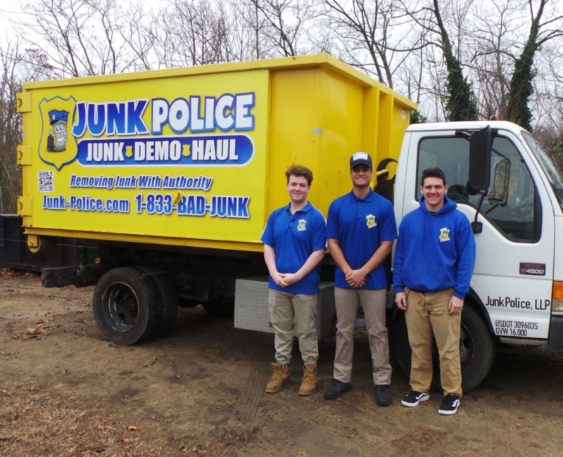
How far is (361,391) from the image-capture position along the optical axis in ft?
15.8

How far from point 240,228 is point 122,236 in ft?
4.94

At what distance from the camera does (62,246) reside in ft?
21.6

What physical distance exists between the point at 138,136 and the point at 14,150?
52.6 feet

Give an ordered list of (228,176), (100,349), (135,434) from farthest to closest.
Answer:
(100,349)
(228,176)
(135,434)

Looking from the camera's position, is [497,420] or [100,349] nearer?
[497,420]

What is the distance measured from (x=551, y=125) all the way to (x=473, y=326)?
54.9 feet

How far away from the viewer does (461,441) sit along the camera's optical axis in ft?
12.6

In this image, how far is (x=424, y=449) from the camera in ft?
12.2

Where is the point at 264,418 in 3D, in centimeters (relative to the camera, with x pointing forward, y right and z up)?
(426, -13, -147)

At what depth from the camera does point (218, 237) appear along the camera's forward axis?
5.23 metres

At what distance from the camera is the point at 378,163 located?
217 inches

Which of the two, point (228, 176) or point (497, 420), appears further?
point (228, 176)

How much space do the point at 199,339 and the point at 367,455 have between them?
328 cm

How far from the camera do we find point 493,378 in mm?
5121

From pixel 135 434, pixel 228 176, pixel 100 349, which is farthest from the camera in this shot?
pixel 100 349

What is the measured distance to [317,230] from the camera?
4.50 m

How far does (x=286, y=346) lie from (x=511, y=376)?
2.20 meters

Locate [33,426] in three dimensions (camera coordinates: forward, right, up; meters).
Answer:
(4.05, -1.82, -1.45)

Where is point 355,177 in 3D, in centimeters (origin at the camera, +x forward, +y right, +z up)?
(436, 59, 40)

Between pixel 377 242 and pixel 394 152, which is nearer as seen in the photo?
pixel 377 242

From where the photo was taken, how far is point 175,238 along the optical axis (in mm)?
5500

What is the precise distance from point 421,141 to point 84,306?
6065 mm
